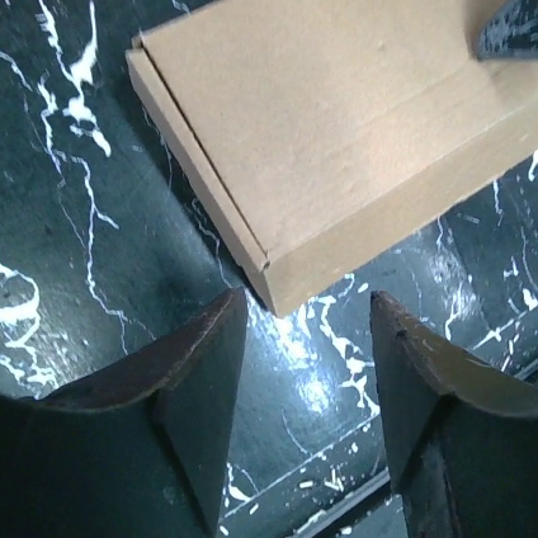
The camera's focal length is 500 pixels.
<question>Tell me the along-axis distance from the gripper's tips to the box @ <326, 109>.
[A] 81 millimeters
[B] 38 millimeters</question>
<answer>[A] 81 millimeters</answer>
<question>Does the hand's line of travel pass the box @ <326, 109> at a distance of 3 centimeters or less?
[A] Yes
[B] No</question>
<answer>[A] Yes</answer>
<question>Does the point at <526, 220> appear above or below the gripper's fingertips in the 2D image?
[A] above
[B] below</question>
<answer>[A] above</answer>
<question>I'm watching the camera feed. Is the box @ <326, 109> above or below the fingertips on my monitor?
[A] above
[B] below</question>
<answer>[A] above</answer>
